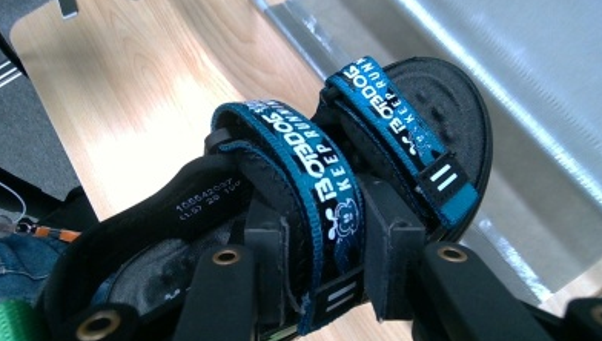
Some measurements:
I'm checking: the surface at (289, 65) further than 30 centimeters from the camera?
Yes.

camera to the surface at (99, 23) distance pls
42.6 centimeters.

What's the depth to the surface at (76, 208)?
47.2 centimeters.

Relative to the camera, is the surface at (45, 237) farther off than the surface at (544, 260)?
Yes.

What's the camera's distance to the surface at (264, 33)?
40.4 centimeters.

